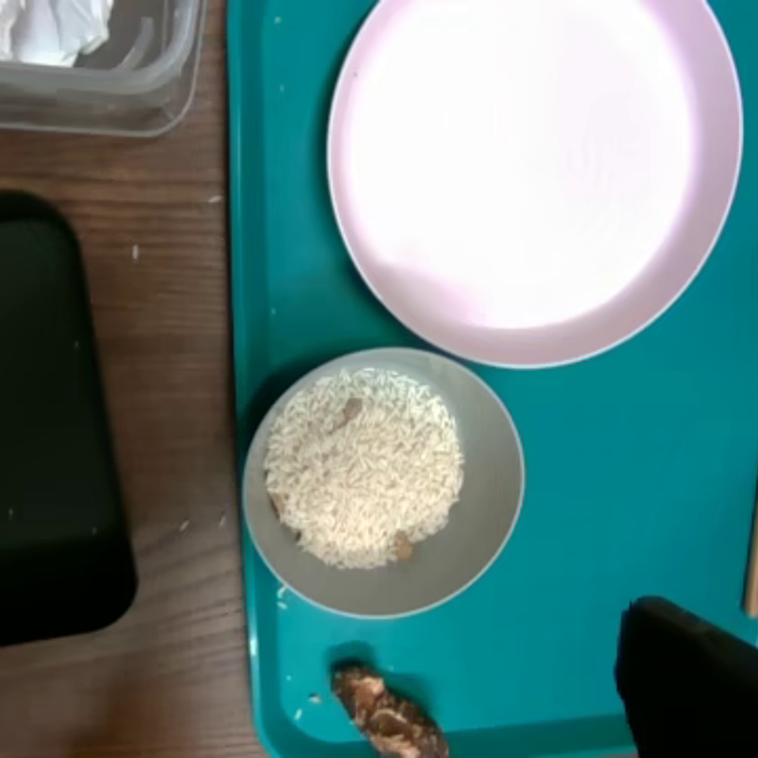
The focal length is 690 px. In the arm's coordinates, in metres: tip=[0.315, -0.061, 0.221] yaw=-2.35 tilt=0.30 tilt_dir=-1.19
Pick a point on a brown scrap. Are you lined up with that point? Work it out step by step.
Brown scrap: at (392, 723)
Going straight down, the gripper lands at: (232, 370)
Gap right in the image ≈ 0.079 m
Gap up in the image ≈ -0.179 m
Image right, in the arm's axes = (cos(yaw), sin(yaw)) = (cos(-2.35), sin(-2.35)) = (-0.703, -0.711)
Image up, in the arm's axes = (-sin(yaw), cos(yaw)) = (0.711, -0.703)
Move = gap right * image right + gap up * image up = 0.079 * (-0.703, -0.711) + (-0.179) * (0.711, -0.703) = (-0.183, 0.070) m
Goal = tip + move = (0.315, -0.061) + (-0.183, 0.070) = (0.132, 0.009) m
Distance to move = sqrt((-0.183)^2 + 0.070^2) = 0.196 m
Lined up (within 0.02 m)? 0.196 >= 0.02, so no
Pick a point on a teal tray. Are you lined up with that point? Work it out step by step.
Teal tray: at (641, 420)
Going straight down, the gripper lands at: (232, 370)
Gap right in the image ≈ 0.208 m
Gap up in the image ≈ -0.030 m
Image right, in the arm's axes = (cos(yaw), sin(yaw)) = (cos(-2.35), sin(-2.35)) = (-0.703, -0.711)
Image up, in the arm's axes = (-sin(yaw), cos(yaw)) = (0.711, -0.703)
Move = gap right * image right + gap up * image up = 0.208 * (-0.703, -0.711) + (-0.030) * (0.711, -0.703) = (-0.168, -0.127) m
Goal = tip + move = (0.315, -0.061) + (-0.168, -0.127) = (0.147, -0.188) m
Distance to move = sqrt((-0.168)^2 + (-0.127)^2) = 0.211 m
Lined up (within 0.02 m)? 0.211 >= 0.02, so no
